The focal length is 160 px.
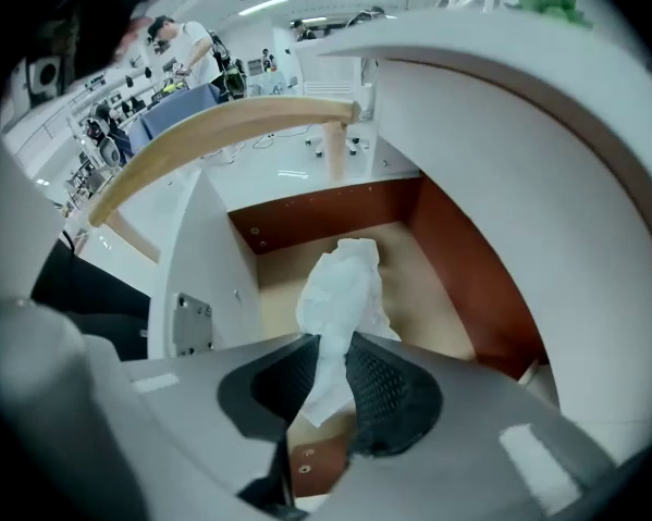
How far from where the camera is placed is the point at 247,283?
0.198 meters

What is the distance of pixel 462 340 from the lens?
17.8 cm

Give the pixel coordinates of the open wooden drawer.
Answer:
[463, 280]

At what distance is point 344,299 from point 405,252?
0.183m

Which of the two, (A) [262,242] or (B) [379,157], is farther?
(A) [262,242]

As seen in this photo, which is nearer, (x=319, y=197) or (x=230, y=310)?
(x=230, y=310)

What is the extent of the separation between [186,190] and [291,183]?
113.6 centimetres

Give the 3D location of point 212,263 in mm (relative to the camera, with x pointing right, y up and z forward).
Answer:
(-102, -4, 133)

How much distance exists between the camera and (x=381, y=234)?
0.253 m

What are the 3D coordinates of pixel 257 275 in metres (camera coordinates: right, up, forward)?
(-0.101, -0.023, 0.234)

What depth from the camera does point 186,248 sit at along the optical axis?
3.99 inches

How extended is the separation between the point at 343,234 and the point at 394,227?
0.290ft

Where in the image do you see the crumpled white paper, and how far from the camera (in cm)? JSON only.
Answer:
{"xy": [339, 285], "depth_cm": 10.0}

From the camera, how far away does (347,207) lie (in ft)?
0.686

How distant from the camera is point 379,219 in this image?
0.808 feet

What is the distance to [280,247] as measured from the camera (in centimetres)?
24.4

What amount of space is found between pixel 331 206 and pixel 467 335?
0.872 feet

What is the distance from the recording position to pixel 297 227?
0.219 m

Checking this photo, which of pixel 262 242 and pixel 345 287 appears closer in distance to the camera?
pixel 345 287
